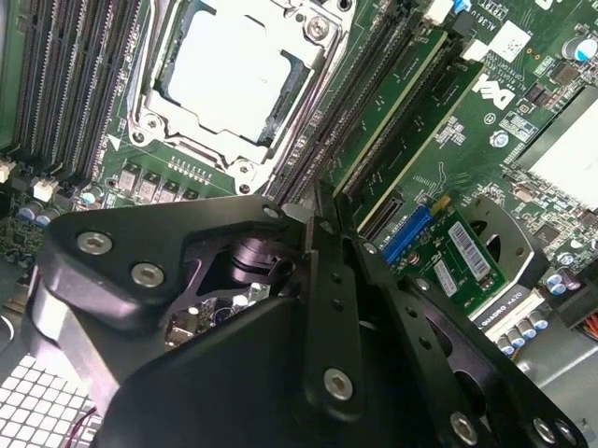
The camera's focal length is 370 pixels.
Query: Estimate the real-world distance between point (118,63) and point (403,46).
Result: 12.1 cm
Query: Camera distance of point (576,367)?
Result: 21.0 cm
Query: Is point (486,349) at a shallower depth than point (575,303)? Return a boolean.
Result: True
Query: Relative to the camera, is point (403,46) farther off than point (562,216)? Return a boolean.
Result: False
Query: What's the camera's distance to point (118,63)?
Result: 15.8 cm
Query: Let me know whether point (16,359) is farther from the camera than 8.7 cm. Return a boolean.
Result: True
